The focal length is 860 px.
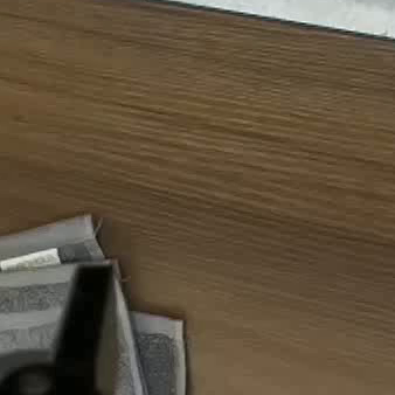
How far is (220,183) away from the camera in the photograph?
471 mm

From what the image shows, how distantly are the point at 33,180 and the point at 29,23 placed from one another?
0.09 metres

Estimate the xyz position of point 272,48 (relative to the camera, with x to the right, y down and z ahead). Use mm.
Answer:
(39, -77, 440)

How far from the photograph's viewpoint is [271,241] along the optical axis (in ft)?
1.56

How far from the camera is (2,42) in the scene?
47.8 cm

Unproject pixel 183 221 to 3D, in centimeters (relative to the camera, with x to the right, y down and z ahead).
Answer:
(-0.8, 1.4, 48.5)

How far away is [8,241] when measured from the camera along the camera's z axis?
0.51 meters

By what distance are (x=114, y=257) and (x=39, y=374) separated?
1.276 feet

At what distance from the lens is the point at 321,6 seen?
3.484ft

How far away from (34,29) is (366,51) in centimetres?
18.0

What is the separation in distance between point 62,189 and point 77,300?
0.36 metres

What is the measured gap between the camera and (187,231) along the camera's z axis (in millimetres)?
487

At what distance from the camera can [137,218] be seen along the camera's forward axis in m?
0.49

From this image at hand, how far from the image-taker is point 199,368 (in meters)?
0.51

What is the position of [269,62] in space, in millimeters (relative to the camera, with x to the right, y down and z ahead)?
(37, -70, 443)

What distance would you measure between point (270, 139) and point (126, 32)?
0.314 ft

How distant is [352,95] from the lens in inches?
17.22
